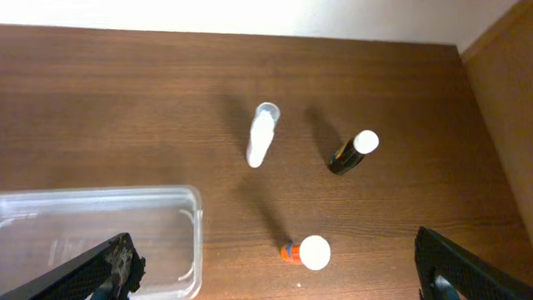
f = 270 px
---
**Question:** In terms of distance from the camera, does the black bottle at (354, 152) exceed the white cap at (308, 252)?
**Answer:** Yes

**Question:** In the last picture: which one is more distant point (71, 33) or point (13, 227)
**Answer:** Point (71, 33)

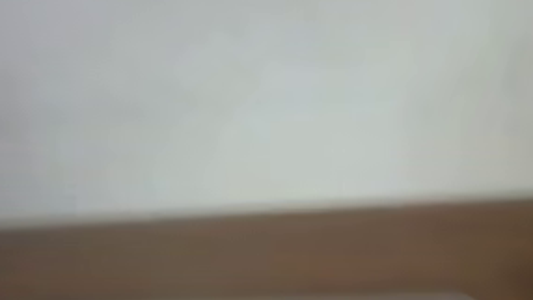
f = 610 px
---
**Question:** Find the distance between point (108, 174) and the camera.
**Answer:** Approximately 0.741 m

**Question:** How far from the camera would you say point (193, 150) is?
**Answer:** Approximately 0.694 m

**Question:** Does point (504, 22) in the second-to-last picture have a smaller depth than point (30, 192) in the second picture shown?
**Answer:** Yes

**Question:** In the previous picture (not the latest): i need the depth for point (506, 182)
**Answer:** Approximately 0.519 m

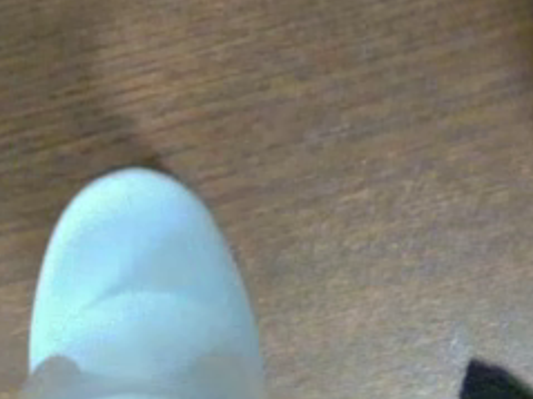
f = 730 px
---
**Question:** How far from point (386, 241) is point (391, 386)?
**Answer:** Approximately 0.037 m

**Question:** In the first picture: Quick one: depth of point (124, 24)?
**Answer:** Approximately 0.521 m

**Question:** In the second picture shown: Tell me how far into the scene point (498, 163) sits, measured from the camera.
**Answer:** Approximately 0.582 m

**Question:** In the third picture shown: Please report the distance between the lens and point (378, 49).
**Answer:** Approximately 0.194 m

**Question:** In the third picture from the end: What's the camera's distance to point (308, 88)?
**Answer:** Approximately 0.536 m

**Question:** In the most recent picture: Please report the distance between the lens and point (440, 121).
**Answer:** Approximately 0.197 m

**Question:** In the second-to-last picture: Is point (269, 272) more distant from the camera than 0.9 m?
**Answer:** No

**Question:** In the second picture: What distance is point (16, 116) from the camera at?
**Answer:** Approximately 0.755 m

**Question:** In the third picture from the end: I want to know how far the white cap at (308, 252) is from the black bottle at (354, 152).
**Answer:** Approximately 0.174 m

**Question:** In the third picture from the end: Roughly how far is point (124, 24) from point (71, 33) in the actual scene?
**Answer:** Approximately 0.100 m

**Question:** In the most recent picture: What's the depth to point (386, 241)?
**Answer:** Approximately 0.197 m

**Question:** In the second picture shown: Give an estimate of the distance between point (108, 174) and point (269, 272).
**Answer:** Approximately 0.282 m

